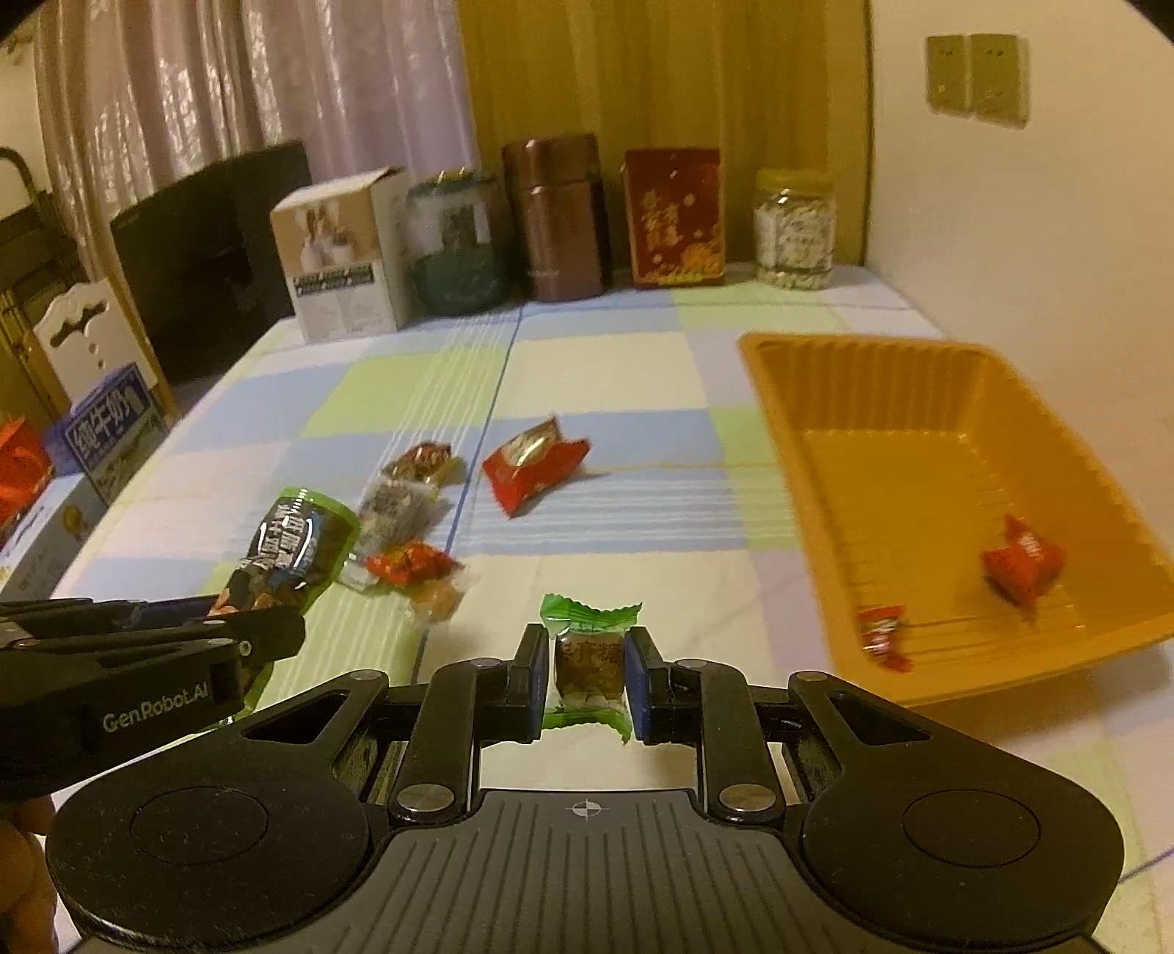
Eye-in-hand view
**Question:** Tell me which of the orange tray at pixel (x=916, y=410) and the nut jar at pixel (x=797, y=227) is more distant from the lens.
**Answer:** nut jar

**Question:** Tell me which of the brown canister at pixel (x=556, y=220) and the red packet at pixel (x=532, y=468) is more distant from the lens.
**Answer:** brown canister

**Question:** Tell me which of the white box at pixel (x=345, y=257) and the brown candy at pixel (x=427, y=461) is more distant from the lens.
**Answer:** white box

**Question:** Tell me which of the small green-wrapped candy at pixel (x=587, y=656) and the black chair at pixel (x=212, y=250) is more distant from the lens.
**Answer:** black chair

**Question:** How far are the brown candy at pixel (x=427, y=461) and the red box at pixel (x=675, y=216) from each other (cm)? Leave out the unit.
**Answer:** 39.8

